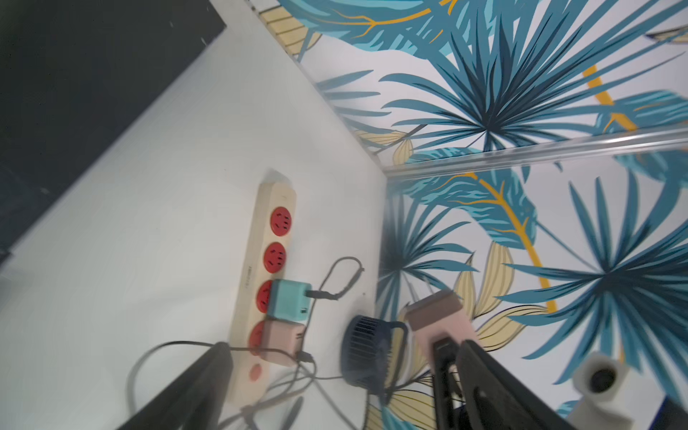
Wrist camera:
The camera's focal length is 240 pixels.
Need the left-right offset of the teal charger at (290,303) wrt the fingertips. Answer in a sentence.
The TCP must translate sideways to align with the teal charger at (290,303), by 6.2 cm to the left.
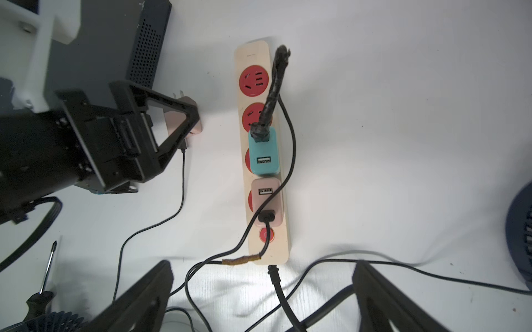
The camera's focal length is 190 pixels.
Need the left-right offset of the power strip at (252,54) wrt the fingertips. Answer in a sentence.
The TCP must translate sideways to align with the power strip at (252,54), by 1.4 cm to the left.
